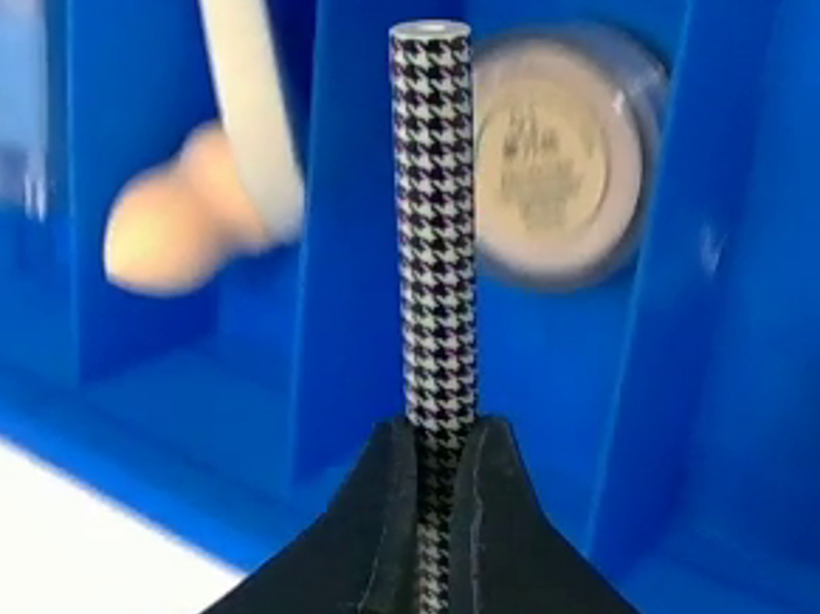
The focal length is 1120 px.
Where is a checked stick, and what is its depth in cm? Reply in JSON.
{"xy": [432, 221], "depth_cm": 13.2}
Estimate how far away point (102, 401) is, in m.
0.314
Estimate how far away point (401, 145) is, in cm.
13.2
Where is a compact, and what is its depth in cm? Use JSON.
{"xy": [553, 161], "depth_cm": 25.8}
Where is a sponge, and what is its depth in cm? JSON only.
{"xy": [181, 232], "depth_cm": 30.2}
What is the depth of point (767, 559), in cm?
28.2
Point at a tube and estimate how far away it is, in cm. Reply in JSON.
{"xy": [12, 66], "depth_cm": 33.0}
